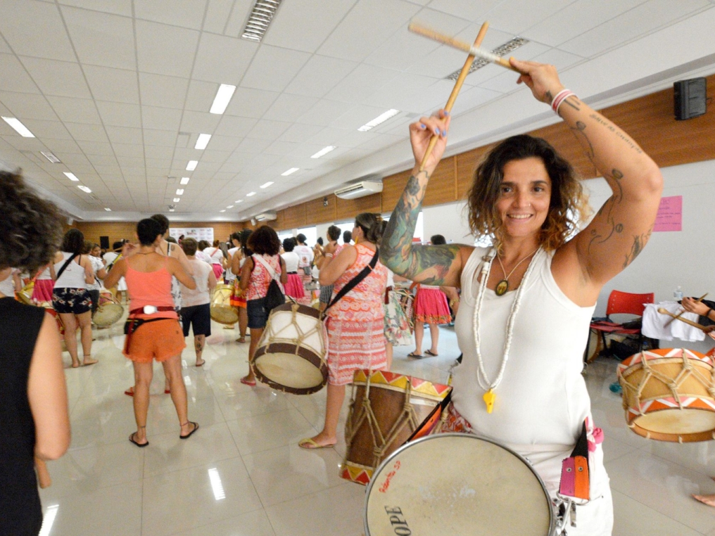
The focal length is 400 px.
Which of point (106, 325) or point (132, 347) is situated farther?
point (106, 325)

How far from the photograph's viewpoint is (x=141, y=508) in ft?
7.22

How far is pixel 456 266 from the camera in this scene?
123cm

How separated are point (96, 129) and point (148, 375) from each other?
526 cm

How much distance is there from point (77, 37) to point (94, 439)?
3.46 meters

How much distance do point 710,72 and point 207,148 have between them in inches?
289

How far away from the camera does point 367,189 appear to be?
29.2 ft

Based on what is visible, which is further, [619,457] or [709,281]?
[709,281]

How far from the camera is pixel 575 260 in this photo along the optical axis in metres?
0.98

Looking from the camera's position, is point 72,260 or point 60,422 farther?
point 72,260

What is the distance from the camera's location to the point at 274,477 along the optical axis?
2454 millimetres

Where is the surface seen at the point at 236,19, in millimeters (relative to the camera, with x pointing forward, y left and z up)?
(3439, 1037, 2142)

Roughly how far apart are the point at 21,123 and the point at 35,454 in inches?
270

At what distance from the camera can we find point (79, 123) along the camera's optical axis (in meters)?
5.92

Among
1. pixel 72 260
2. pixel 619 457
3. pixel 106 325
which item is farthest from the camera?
pixel 106 325

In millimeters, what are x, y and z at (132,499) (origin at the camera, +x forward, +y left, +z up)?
(2272, 1271, -1313)

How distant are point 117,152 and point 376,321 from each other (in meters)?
7.38

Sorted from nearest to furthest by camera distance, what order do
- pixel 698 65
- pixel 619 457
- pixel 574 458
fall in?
1. pixel 574 458
2. pixel 619 457
3. pixel 698 65

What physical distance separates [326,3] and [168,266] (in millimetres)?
2444

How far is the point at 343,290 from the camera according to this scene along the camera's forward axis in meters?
2.56

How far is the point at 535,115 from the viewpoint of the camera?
16.6 ft

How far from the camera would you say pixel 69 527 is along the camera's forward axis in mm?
2054

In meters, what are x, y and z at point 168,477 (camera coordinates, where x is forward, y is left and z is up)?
(2.48, 1.17, -1.30)
